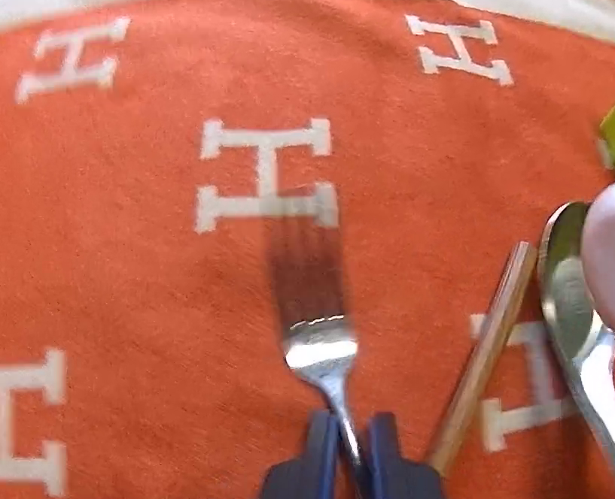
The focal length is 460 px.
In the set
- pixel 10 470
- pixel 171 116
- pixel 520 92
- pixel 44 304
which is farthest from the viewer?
pixel 520 92

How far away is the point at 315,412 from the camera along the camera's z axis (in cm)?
11.7

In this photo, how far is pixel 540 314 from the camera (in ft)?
0.471

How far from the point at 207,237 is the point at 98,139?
61 millimetres

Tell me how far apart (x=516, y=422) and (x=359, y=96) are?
0.132 m

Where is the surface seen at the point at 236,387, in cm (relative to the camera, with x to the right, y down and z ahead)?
(-2.1, 3.9, 12.6)

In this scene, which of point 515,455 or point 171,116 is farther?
point 171,116

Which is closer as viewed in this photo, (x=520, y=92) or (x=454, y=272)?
(x=454, y=272)

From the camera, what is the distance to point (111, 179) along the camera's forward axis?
15.0 centimetres

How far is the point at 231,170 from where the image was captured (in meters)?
0.155

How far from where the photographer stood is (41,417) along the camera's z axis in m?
0.116

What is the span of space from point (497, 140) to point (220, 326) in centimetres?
12.9

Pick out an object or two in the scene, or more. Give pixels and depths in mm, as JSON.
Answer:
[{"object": "fork", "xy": [319, 321], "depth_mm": 136}]

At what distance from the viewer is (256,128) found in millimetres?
163

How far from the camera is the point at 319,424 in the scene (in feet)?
0.364

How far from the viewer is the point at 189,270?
13.9cm

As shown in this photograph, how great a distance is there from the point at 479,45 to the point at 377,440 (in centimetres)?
18.6

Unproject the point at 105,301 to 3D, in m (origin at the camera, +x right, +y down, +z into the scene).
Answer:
(-0.062, 0.015, 0.133)
